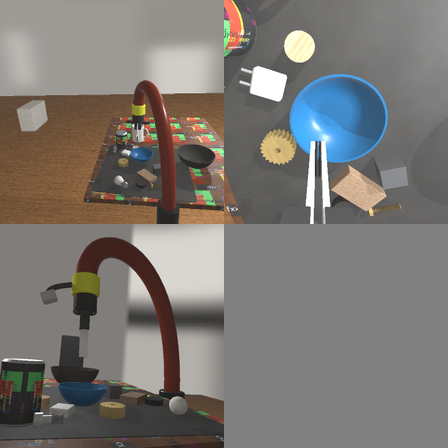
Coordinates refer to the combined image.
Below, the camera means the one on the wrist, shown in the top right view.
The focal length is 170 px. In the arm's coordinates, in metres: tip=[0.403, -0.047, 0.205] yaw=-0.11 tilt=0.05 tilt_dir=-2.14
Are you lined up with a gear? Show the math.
Gear: at (280, 143)
Where the gripper would land: (320, 106)
Gap right in the image ~ -0.063 m
Gap up in the image ~ -0.056 m
Image right, in the arm's axes = (cos(yaw), sin(yaw)) = (cos(-0.11), sin(-0.11)) = (0.994, -0.110)
Image up, in the arm's axes = (-sin(yaw), cos(yaw)) = (0.110, 0.994)
Move = gap right * image right + gap up * image up = -0.063 * (0.994, -0.110) + (-0.056) * (0.110, 0.994) = (-0.069, -0.049) m
New position = tip + move = (0.403, -0.047) + (-0.069, -0.049) = (0.334, -0.096) m
Distance to move = sqrt((-0.069)**2 + (-0.049)**2) = 0.085 m
Lined up (within 0.02 m)? 0.085 >= 0.02, so no
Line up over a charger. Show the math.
Charger: at (266, 83)
Where the gripper would land: (320, 106)
Gap right in the image ~ -0.076 m
Gap up in the image ~ 0.040 m
Image right, in the arm's axes = (cos(yaw), sin(yaw)) = (cos(-0.11), sin(-0.11)) = (0.994, -0.110)
Image up, in the arm's axes = (-sin(yaw), cos(yaw)) = (0.110, 0.994)
Move = gap right * image right + gap up * image up = -0.076 * (0.994, -0.110) + 0.040 * (0.110, 0.994) = (-0.071, 0.048) m
New position = tip + move = (0.403, -0.047) + (-0.071, 0.048) = (0.332, 0.001) m
Distance to move = sqrt((-0.071)**2 + 0.048**2) = 0.086 m
Lined up before moving (within 0.02 m)? 0.086 >= 0.02, so no
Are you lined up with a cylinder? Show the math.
Cylinder: at (299, 46)
Where the gripper would land: (320, 106)
Gap right in the image ~ -0.026 m
Gap up in the image ~ 0.089 m
Image right, in the arm's axes = (cos(yaw), sin(yaw)) = (cos(-0.11), sin(-0.11)) = (0.994, -0.110)
Image up, in the arm's axes = (-sin(yaw), cos(yaw)) = (0.110, 0.994)
Move = gap right * image right + gap up * image up = -0.026 * (0.994, -0.110) + 0.089 * (0.110, 0.994) = (-0.016, 0.091) m
New position = tip + move = (0.403, -0.047) + (-0.016, 0.091) = (0.387, 0.044) m
Distance to move = sqrt((-0.016)**2 + 0.091**2) = 0.092 m
Lined up (within 0.02 m)? 0.092 >= 0.02, so no
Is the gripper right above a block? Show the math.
Block: at (391, 170)
Where the gripper would land: (320, 106)
Gap right in the image ~ 0.112 m
Gap up in the image ~ -0.092 m
Image right, in the arm's axes = (cos(yaw), sin(yaw)) = (cos(-0.11), sin(-0.11)) = (0.994, -0.110)
Image up, in the arm's axes = (-sin(yaw), cos(yaw)) = (0.110, 0.994)
Move = gap right * image right + gap up * image up = 0.112 * (0.994, -0.110) + (-0.092) * (0.110, 0.994) = (0.101, -0.104) m
New position = tip + move = (0.403, -0.047) + (0.101, -0.104) = (0.504, -0.151) m
Distance to move = sqrt(0.101**2 + (-0.104)**2) = 0.145 m
Lined up (within 0.02 m)? 0.145 >= 0.02, so no
